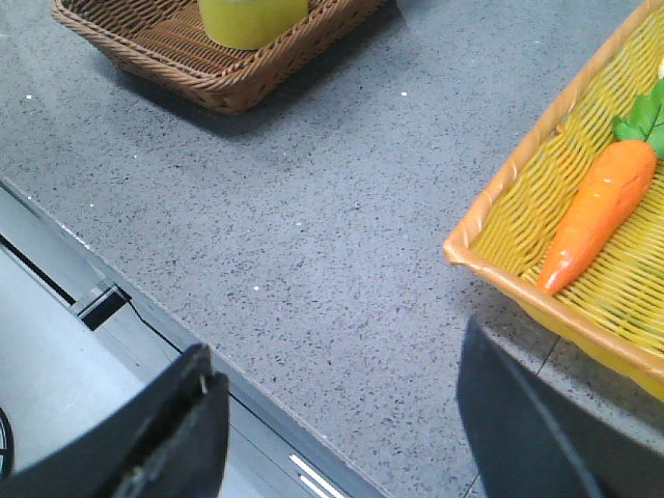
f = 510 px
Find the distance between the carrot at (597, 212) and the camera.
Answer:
around 329 mm
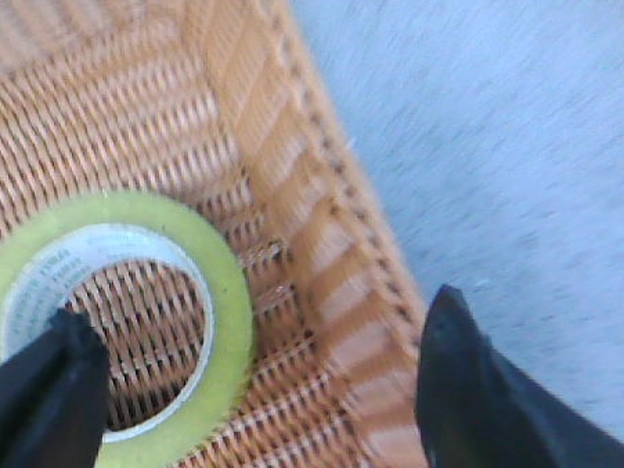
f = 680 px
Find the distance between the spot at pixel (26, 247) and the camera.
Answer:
around 271 mm
